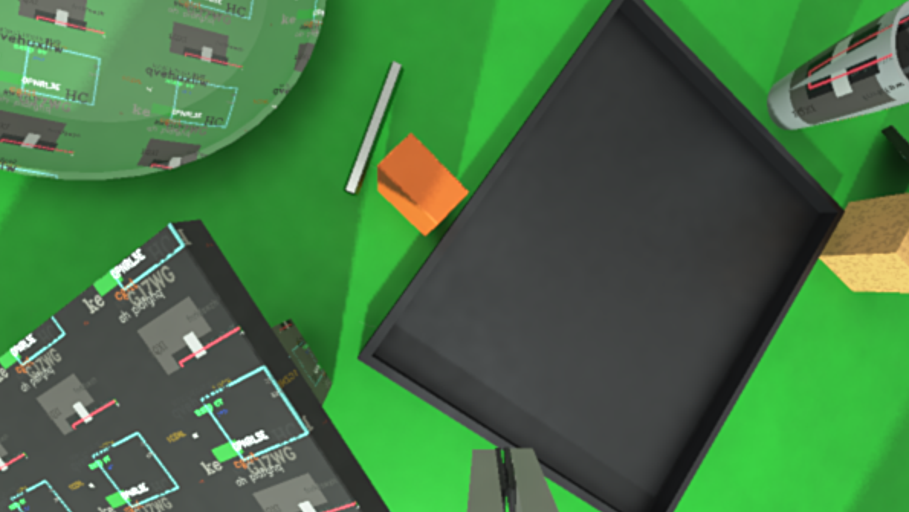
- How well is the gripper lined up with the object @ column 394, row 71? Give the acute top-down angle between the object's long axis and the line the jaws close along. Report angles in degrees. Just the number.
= 70
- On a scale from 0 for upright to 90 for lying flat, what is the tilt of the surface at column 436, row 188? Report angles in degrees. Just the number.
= 90
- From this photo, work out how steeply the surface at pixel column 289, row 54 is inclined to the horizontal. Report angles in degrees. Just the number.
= 29
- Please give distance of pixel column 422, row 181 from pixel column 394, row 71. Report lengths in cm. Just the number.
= 9.1
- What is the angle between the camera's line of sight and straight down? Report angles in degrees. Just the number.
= 11
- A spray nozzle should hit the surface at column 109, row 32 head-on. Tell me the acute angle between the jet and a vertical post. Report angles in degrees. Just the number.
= 0
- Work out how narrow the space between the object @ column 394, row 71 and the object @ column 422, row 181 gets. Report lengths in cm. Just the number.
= 0.9
